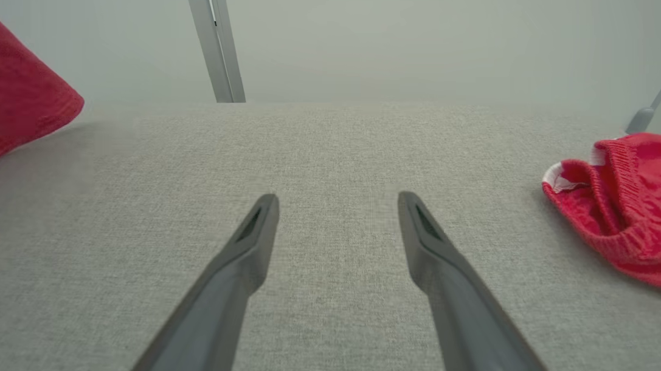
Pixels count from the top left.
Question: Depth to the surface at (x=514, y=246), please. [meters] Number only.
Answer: 0.203

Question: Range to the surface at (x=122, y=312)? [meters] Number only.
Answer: 0.169

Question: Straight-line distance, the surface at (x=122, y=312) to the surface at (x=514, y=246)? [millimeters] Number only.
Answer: 247

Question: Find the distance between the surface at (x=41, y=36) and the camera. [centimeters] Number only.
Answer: 62.7

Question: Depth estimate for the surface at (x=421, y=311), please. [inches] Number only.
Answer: 6.7

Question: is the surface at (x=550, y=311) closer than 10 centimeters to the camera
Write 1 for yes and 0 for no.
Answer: 0

